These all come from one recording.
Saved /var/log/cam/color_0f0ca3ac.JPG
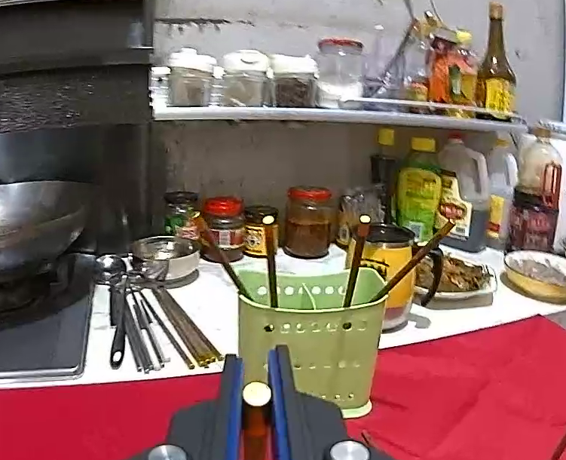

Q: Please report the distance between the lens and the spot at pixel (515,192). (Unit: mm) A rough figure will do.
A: 922
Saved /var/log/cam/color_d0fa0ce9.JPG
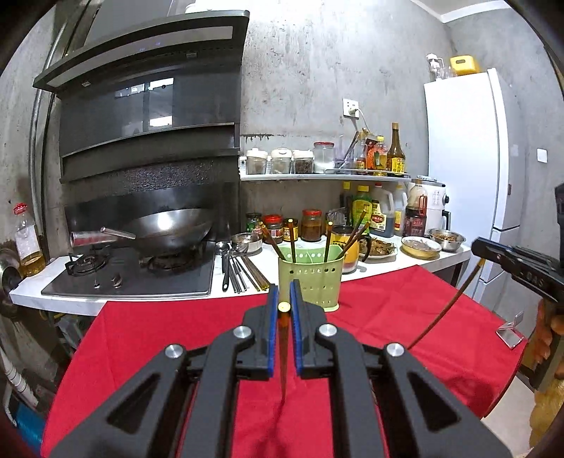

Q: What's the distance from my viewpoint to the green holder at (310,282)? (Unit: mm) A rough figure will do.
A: 438
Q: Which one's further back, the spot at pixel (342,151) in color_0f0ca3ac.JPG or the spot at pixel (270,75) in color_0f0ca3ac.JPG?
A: spot at pixel (342,151) in color_0f0ca3ac.JPG
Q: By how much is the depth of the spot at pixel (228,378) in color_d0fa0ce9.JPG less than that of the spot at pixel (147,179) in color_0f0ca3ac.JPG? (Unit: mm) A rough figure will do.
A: 790
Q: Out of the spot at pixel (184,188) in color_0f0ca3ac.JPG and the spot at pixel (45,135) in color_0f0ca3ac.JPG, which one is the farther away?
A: spot at pixel (184,188) in color_0f0ca3ac.JPG
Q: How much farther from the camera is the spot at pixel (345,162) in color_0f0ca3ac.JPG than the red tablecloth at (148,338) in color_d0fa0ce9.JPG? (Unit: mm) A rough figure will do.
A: 606
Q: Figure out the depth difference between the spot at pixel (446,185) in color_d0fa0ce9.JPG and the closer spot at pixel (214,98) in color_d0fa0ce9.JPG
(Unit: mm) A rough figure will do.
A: 242
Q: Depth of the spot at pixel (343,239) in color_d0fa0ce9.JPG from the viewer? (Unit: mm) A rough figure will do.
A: 602
